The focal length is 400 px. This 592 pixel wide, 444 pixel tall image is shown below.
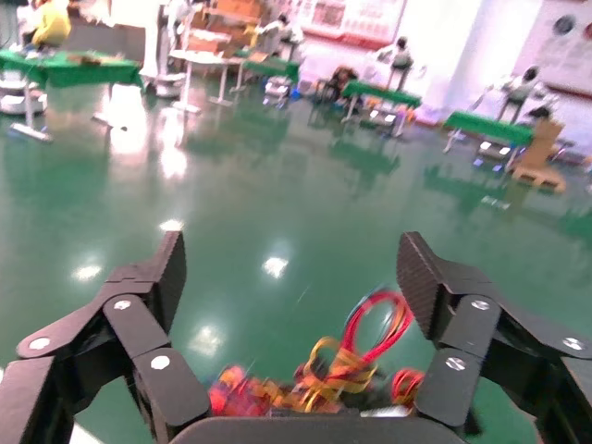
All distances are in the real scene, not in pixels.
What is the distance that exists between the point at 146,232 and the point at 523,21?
227.54 inches

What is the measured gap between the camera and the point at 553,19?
5.432 meters

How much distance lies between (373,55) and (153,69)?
10.567 feet

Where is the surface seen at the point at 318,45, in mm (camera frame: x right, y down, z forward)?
(332, -2667, 6166)

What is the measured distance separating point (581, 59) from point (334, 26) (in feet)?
10.693

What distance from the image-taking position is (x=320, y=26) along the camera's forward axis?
20.124 feet

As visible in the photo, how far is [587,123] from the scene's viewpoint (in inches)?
220.80

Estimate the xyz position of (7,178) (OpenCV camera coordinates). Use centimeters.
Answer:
(-165.7, -24.8, 218.9)

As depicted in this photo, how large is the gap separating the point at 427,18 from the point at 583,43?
193.8cm

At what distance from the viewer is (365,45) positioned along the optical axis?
19.780ft

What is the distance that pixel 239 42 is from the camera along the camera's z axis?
213.62 inches

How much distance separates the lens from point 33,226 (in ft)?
6.274

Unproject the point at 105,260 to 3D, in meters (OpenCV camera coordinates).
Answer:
(-0.901, 0.182, 1.844)

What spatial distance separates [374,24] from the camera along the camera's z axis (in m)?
5.966

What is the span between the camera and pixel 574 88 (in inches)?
218.81

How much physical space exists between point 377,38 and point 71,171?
16.451ft

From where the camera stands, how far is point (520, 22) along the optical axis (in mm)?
5553

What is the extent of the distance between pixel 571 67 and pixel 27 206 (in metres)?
6.376
